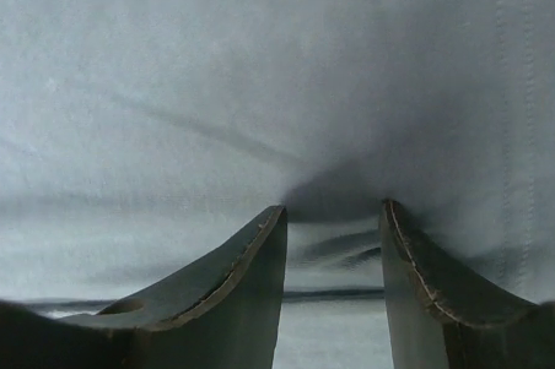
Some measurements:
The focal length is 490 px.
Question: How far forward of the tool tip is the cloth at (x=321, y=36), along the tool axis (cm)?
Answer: The cloth at (x=321, y=36) is 3.0 cm ahead.

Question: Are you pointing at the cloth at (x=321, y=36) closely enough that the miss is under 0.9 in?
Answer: no

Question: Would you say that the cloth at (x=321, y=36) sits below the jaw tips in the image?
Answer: No.

